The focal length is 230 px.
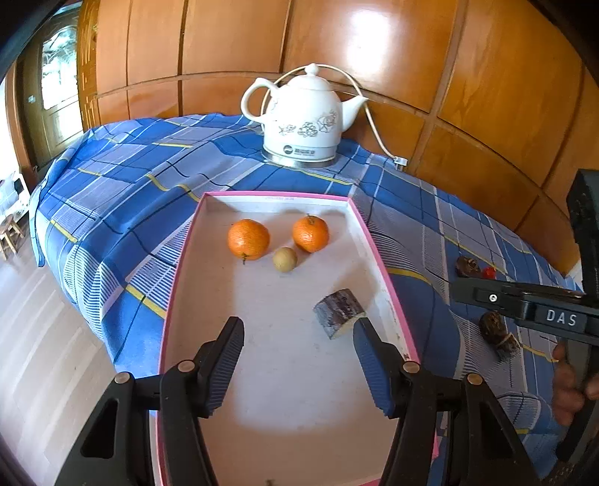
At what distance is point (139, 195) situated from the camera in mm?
277

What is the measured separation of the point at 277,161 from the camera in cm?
40.0

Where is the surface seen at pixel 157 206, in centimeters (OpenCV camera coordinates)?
(-18.0, -7.0, 25.1)

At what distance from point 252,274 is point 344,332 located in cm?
10.3

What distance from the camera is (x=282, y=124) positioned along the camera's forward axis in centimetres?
34.8

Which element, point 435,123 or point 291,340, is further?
point 435,123

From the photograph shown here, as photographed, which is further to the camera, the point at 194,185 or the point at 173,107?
the point at 173,107

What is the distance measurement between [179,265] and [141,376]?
4.24 inches

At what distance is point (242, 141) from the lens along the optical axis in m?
0.440

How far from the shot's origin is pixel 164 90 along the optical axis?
0.558 m

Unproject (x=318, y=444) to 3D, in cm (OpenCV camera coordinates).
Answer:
(1.5, 13.3, 12.7)

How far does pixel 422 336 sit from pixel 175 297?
229 mm

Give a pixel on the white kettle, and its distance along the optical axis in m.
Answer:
[303,115], 0.330 m

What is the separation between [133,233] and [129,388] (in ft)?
0.712

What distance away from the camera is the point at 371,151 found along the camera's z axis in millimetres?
519

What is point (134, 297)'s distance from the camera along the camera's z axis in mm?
184

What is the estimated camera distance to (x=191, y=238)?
8.51 inches
